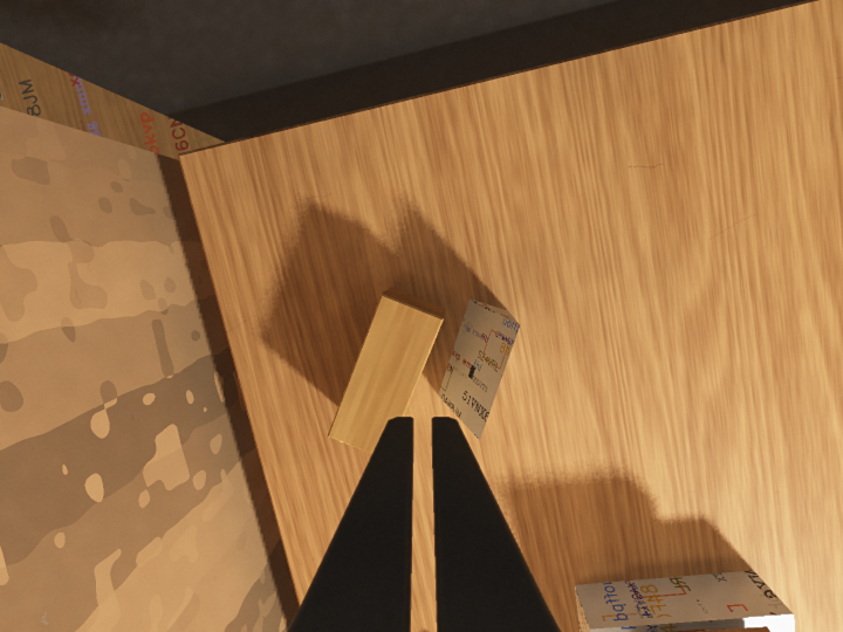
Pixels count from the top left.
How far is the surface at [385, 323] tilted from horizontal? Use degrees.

Around 0 deg

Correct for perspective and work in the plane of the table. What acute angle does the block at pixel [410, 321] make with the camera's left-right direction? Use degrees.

Around 69 deg

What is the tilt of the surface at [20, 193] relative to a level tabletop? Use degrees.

Around 90 deg

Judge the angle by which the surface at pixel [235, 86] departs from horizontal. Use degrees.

Around 90 deg

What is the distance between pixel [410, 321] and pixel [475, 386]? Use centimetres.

Around 5 cm

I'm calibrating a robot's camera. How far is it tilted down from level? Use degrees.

Around 80 deg

